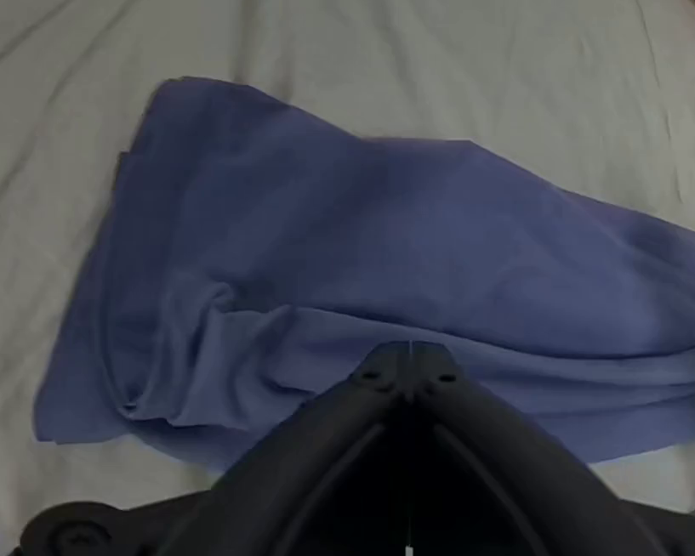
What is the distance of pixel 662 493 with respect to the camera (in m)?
0.27

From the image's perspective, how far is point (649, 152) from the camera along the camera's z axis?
0.39 metres

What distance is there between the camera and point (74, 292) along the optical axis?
0.563 feet

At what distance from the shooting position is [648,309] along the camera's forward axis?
29.7cm

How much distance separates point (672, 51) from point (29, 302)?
0.75 meters

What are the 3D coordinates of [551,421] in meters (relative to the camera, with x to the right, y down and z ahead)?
(0.107, 0.084, 0.248)

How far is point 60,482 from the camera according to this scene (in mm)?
151

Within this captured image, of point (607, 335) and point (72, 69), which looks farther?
point (607, 335)

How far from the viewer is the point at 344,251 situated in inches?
8.51

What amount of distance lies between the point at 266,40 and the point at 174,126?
3.22 inches

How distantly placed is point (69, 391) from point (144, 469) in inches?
1.50

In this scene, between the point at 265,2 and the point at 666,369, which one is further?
the point at 666,369

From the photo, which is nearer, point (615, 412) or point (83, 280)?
point (83, 280)

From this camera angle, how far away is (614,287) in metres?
0.29

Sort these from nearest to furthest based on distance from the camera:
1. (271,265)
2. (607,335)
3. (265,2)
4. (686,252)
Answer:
(271,265)
(265,2)
(607,335)
(686,252)

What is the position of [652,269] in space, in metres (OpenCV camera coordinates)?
(0.220, 0.005, 0.310)

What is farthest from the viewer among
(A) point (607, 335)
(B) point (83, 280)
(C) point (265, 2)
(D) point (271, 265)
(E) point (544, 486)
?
(A) point (607, 335)

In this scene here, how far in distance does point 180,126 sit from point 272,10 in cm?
10.3

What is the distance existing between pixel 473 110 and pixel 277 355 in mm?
206

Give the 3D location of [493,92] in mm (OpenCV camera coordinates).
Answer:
(103, -128, 310)

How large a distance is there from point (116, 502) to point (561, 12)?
1.706ft

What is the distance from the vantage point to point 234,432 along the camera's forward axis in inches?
7.23

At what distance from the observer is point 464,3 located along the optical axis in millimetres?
331
